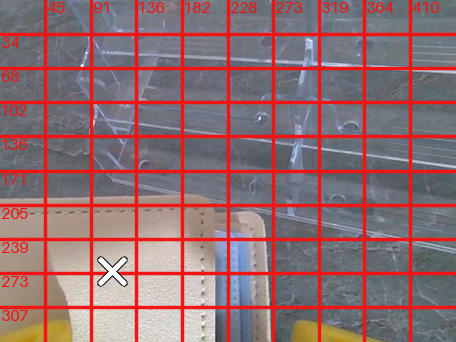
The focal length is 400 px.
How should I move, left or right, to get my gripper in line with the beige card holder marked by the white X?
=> left
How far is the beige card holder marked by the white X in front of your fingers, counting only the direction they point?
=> 0.7 centimetres
